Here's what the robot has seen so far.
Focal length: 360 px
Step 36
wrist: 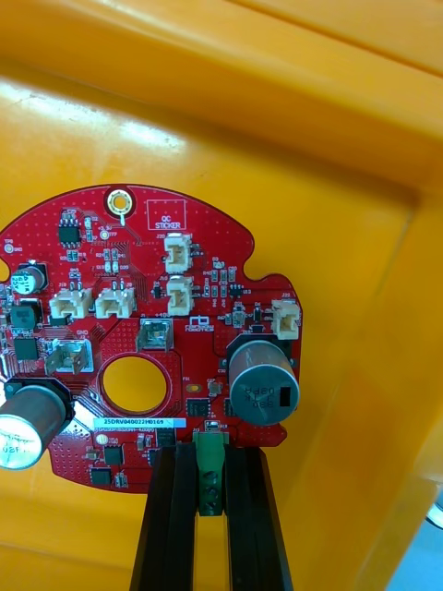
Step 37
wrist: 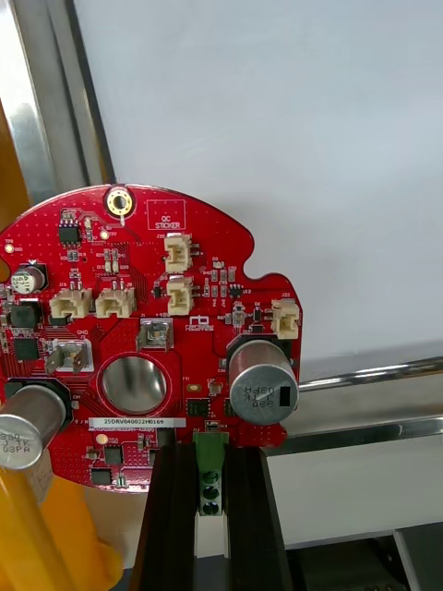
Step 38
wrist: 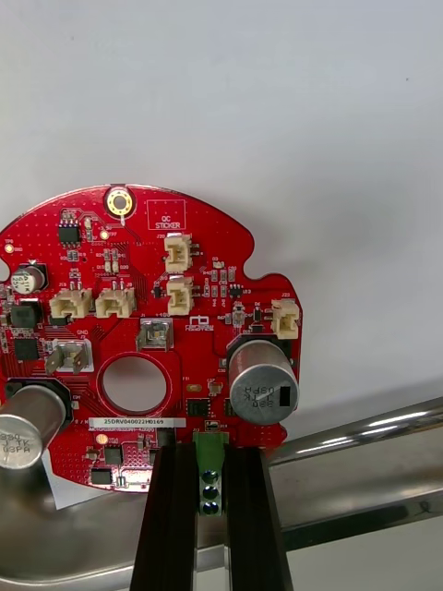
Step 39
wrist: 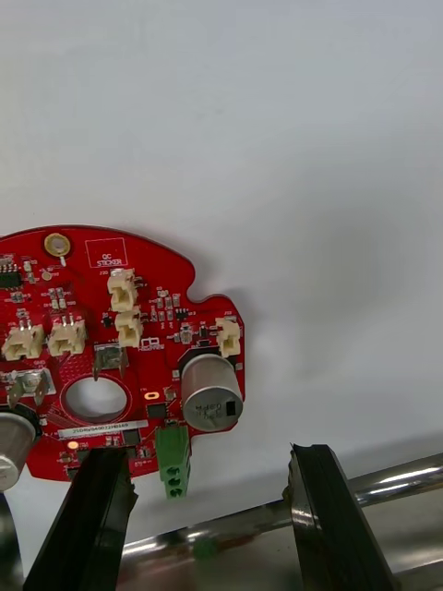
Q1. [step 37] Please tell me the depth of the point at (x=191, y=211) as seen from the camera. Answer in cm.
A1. ~9.1 cm.

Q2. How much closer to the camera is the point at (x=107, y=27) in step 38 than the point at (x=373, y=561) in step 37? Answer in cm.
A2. 37.0 cm.

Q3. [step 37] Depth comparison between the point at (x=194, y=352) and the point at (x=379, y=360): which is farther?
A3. The point at (x=379, y=360).

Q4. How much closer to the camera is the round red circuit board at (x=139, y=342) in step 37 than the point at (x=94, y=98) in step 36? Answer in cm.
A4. 5.9 cm.

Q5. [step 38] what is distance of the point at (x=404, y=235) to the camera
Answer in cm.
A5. ~12.3 cm.

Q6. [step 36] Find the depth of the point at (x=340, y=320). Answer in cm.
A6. ~18.7 cm.

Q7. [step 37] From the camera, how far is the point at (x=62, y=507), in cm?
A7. ~16.9 cm.

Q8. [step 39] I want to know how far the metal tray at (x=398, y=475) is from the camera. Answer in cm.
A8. ~13.7 cm.

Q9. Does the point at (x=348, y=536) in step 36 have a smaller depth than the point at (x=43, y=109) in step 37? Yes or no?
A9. No.

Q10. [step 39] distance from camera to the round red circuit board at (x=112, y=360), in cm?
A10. ~10.3 cm.

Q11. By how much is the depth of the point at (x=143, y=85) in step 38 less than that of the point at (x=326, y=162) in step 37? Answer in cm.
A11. 5.3 cm.

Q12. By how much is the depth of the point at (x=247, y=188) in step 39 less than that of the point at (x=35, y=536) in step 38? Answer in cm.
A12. 2.2 cm.

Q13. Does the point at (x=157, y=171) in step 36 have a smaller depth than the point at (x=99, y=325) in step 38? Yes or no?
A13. No.

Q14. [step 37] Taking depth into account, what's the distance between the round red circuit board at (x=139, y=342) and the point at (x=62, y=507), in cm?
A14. ~12.5 cm.

